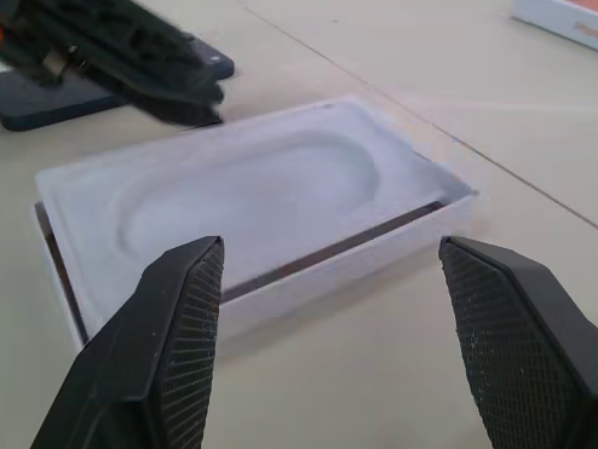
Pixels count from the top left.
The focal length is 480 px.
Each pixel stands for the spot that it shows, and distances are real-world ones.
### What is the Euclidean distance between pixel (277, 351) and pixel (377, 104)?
22.3 centimeters

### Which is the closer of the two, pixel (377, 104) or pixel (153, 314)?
pixel (153, 314)

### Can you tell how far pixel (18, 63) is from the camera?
19.9 centimeters

